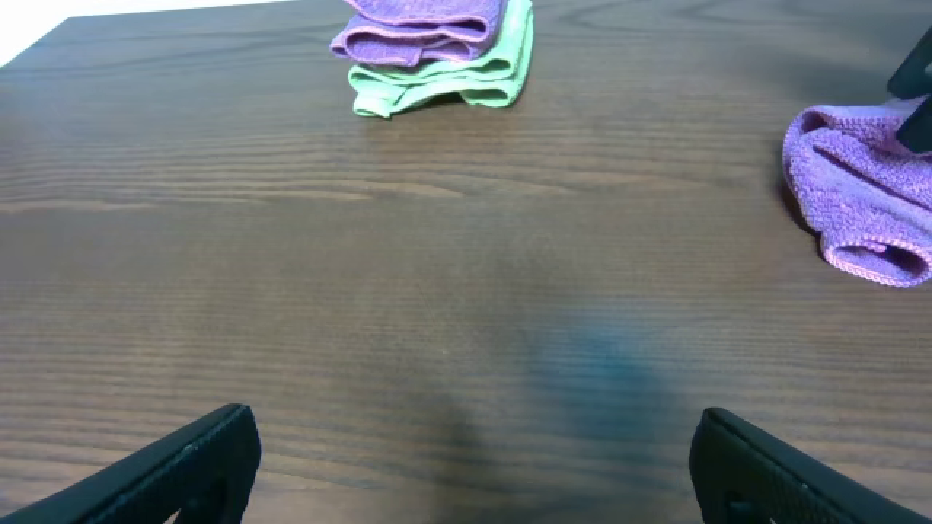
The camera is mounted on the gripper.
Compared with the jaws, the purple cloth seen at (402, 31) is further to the left in the image.
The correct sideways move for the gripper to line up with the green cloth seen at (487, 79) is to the right.
